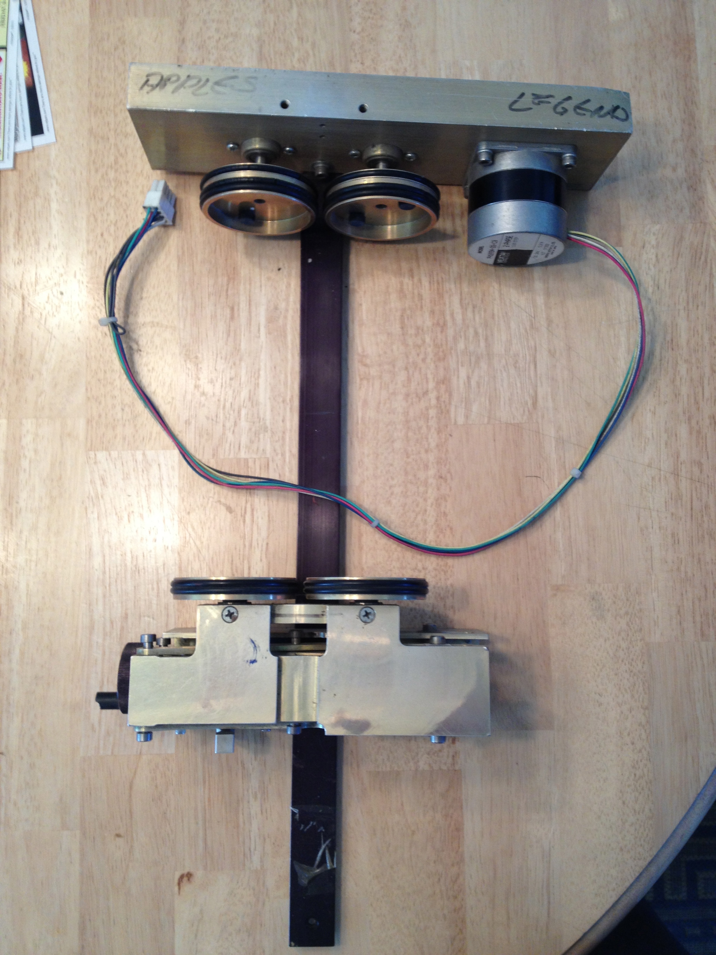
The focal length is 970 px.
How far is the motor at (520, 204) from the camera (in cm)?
56.6
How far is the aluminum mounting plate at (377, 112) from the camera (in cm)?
56.3
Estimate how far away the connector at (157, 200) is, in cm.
58.2
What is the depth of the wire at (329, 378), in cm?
56.8
